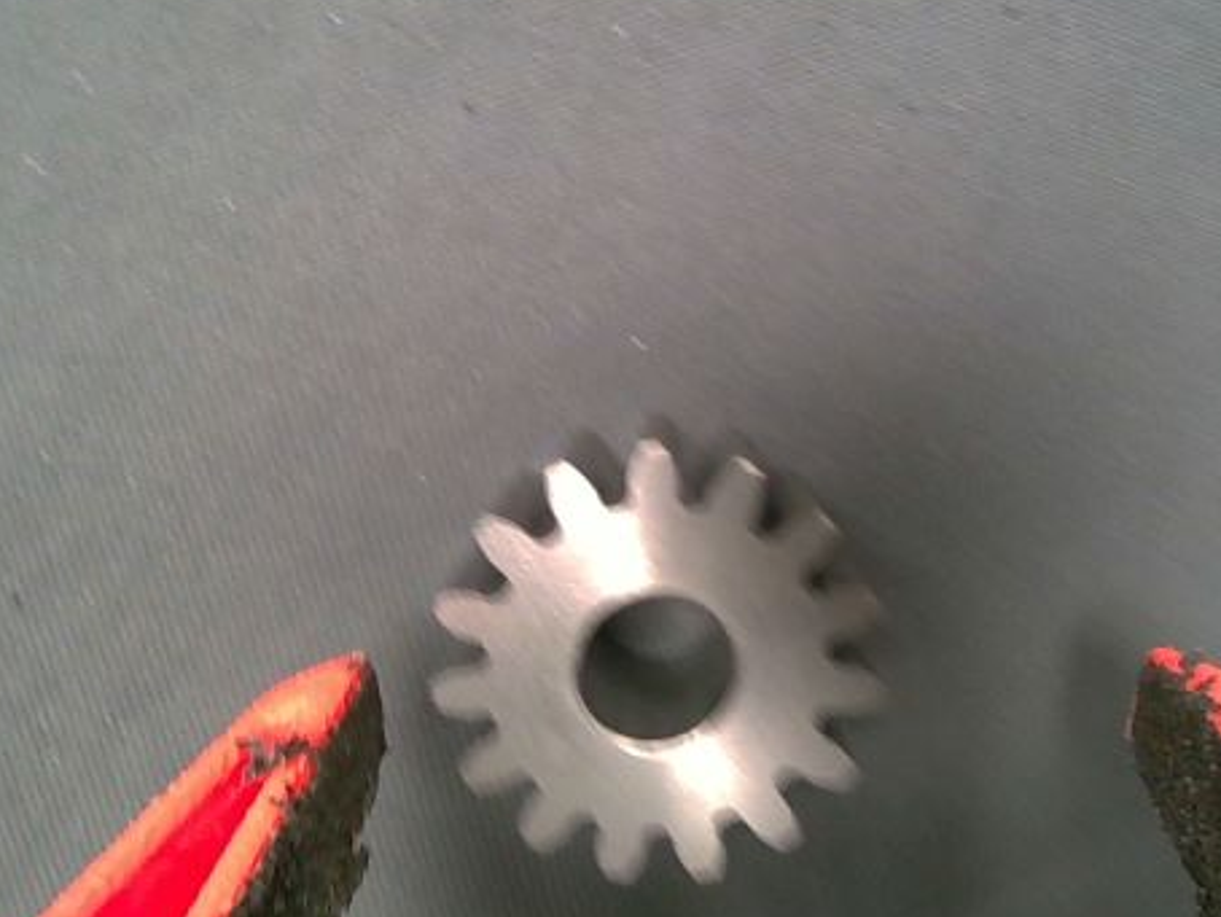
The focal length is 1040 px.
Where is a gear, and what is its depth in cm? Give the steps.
Position in the image: (646, 547)
Opposite edges: (657, 442), (657, 834)
Size in the image = 834 - 442 = 392 px
True size ≈ 3.7 cm
Depth = focal length × true size / size in the image = 1040 × 3.7 / 392 = 9.8 cm
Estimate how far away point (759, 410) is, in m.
0.117
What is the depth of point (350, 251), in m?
0.114
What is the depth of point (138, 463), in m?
0.117
